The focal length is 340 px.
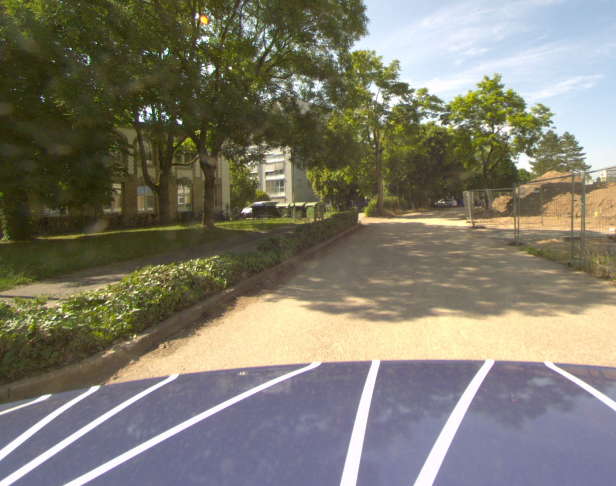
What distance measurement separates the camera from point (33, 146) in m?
12.2

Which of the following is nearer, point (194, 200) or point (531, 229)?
point (531, 229)

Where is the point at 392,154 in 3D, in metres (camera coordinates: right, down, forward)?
(7.59, -7.75, 28.16)

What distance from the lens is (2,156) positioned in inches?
458

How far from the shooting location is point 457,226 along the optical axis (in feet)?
57.4

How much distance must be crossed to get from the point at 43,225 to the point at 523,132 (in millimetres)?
30992

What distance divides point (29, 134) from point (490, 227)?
703 inches

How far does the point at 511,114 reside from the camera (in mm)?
21178

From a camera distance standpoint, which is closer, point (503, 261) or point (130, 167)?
point (503, 261)

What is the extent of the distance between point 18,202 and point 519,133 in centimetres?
2611

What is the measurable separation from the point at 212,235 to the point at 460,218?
16779 mm

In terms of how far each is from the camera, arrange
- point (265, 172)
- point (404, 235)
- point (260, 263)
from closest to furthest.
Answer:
1. point (260, 263)
2. point (404, 235)
3. point (265, 172)

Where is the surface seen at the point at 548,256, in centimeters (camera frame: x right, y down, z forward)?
(601, 40, 747)

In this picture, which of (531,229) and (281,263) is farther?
(531,229)

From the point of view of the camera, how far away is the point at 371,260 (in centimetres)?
895

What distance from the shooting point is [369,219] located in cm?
2710

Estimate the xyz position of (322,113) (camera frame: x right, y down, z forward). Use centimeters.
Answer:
(58, -466, 1173)

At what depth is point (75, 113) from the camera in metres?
8.45

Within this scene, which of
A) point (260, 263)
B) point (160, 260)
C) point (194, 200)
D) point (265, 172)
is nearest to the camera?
point (260, 263)

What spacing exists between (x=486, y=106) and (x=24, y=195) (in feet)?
85.0

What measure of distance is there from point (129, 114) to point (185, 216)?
2016cm

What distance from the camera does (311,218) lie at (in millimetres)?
26185

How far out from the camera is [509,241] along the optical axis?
1121 centimetres
